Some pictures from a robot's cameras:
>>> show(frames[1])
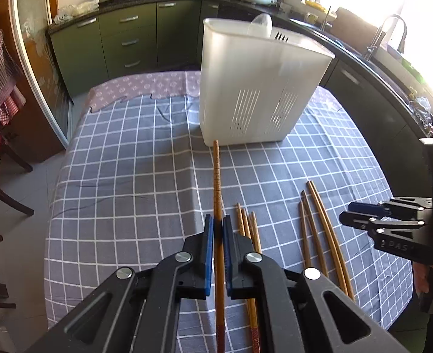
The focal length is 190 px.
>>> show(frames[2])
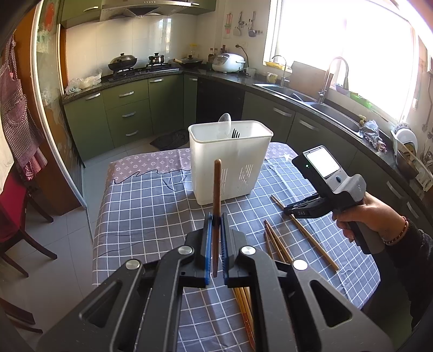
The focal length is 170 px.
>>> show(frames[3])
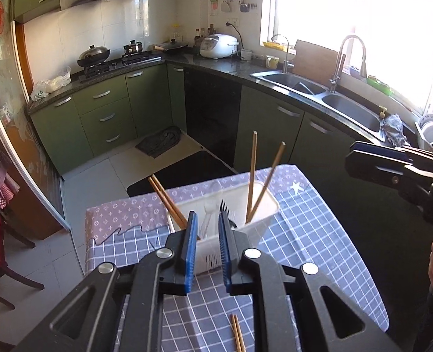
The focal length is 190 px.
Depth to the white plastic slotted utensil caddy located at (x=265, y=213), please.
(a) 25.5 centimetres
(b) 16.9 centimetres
(a)

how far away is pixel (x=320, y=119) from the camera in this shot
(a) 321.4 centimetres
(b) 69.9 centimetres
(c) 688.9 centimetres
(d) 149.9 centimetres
(b)

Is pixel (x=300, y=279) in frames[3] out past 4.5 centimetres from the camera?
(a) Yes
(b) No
(a)

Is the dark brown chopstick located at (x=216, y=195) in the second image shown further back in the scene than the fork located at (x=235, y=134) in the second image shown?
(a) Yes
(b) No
(b)

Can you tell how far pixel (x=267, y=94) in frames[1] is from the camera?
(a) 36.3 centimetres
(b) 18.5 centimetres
(b)

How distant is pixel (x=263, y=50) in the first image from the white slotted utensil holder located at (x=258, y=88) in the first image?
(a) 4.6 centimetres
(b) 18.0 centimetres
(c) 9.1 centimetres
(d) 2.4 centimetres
(a)

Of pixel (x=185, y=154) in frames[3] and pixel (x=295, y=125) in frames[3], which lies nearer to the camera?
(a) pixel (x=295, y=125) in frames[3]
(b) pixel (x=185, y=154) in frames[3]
(a)

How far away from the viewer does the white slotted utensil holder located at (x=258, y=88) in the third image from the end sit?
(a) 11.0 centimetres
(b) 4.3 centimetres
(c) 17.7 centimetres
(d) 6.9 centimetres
(c)

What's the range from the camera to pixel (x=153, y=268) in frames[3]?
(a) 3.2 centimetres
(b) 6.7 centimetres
(b)

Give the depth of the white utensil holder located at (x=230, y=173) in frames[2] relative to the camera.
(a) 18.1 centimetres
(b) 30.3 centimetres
(b)

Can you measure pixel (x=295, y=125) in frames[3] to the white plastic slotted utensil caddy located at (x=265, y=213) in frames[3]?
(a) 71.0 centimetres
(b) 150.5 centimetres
(a)

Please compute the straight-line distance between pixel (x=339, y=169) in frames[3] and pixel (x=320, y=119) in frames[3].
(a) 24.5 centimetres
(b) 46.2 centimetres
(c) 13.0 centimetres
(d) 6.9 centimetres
(a)

